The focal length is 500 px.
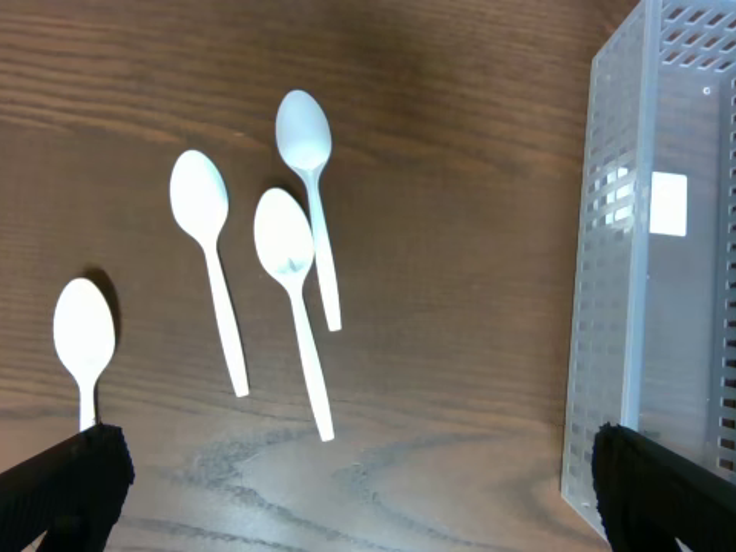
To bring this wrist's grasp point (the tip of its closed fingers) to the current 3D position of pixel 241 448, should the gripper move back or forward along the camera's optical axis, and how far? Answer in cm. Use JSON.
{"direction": "forward", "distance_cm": 22.7}

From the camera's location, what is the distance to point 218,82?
34.4 centimetres

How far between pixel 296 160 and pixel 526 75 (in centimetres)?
18.0

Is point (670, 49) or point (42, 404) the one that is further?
point (670, 49)

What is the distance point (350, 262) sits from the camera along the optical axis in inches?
13.41

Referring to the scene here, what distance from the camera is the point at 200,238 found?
0.329 meters

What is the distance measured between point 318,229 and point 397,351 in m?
0.099

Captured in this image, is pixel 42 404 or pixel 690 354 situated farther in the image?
pixel 690 354

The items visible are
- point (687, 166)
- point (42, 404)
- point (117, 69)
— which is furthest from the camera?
point (687, 166)

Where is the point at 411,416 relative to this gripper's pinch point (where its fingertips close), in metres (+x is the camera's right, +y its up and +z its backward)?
(0.033, -0.060, -0.240)

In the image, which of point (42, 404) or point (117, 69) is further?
point (117, 69)

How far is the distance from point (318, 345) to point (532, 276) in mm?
157

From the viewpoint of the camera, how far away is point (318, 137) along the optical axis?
339mm

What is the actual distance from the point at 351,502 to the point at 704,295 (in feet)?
0.945

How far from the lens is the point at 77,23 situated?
0.338 meters

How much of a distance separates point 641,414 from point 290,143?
0.307m

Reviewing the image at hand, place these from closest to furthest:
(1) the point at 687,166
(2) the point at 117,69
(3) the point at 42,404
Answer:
1. (3) the point at 42,404
2. (2) the point at 117,69
3. (1) the point at 687,166

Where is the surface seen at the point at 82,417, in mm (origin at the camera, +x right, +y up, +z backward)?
(-185, -92, -314)

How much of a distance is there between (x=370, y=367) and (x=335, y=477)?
0.076 metres

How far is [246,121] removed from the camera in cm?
34.3

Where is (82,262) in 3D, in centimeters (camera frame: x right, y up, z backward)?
(-19.0, 0.9, -32.4)

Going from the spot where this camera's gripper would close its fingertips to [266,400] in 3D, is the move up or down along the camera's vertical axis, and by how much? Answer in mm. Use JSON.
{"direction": "down", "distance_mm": 49}

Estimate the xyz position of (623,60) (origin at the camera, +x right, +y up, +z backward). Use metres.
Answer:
(0.161, 0.136, -0.317)

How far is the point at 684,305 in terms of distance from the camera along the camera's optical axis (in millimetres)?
359

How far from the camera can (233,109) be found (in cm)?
34.3

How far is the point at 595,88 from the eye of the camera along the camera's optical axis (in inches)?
14.14

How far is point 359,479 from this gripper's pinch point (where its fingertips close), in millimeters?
253
